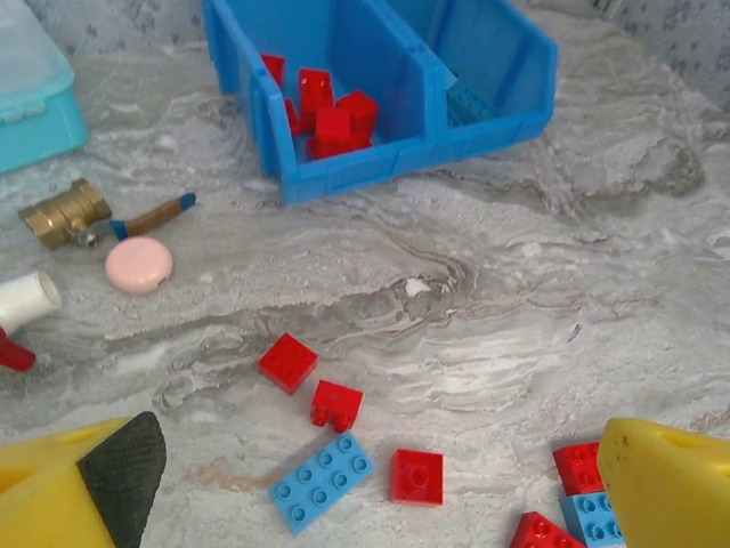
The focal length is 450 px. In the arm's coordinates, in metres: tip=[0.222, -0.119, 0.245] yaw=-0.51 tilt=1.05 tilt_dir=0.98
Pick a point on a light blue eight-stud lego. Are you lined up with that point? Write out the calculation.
Light blue eight-stud lego: at (335, 470)
Where the gripper would land if lowered straight down: (322, 531)
Gap right in the image ≈ 0.005 m
Gap up in the image ≈ 0.034 m
Image right, in the arm's axes = (cos(yaw), sin(yaw)) = (cos(-0.51), sin(-0.51)) = (0.873, -0.488)
Image up, in the arm's axes = (-sin(yaw), cos(yaw)) = (0.488, 0.873)
Move = gap right · image right + gap up · image up = 0.005 · (0.873, -0.488) + 0.034 · (0.488, 0.873) = (0.021, 0.027) m
Target = tip + move = (0.222, -0.119) + (0.021, 0.027) = (0.243, -0.092) m
Distance to move = √(0.021² + 0.027²) = 0.034 m
Lined up (within 0.02 m)? 0.034 ≥ 0.02, so no
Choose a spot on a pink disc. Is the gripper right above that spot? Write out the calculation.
Pink disc: at (140, 263)
Where the gripper would land if lowered straight down: (322, 531)
Gap right in the image ≈ -0.157 m
Gap up in the image ≈ 0.179 m
Image right, in the arm's axes = (cos(yaw), sin(yaw)) = (cos(-0.51), sin(-0.51)) = (0.873, -0.488)
Image up, in the arm's axes = (-sin(yaw), cos(yaw)) = (0.488, 0.873)
Move = gap right · image right + gap up · image up = -0.157 · (0.873, -0.488) + 0.179 · (0.488, 0.873) = (-0.050, 0.233) m
Target = tip + move = (0.222, -0.119) + (-0.050, 0.233) = (0.172, 0.114) m
Distance to move = √((-0.050)² + 0.233²) = 0.238 m
Lined up (within 0.02 m)? 0.238 ≥ 0.02, so no
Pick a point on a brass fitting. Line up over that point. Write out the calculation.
Brass fitting: at (66, 214)
Where the gripper would land if lowered straight down: (322, 531)
Gap right in the image ≈ -0.219 m
Gap up in the image ≈ 0.212 m
Image right, in the arm's axes = (cos(yaw), sin(yaw)) = (cos(-0.51), sin(-0.51)) = (0.873, -0.488)
Image up, in the arm's axes = (-sin(yaw), cos(yaw)) = (0.488, 0.873)
Move = gap right · image right + gap up · image up = -0.219 · (0.873, -0.488) + 0.212 · (0.488, 0.873) = (-0.088, 0.292) m
Target = tip + move = (0.222, -0.119) + (-0.088, 0.292) = (0.134, 0.173) m
Distance to move = √((-0.088)² + 0.292²) = 0.305 m
Lined up to begin with (within 0.02 m)? 0.305 ≥ 0.02, so no
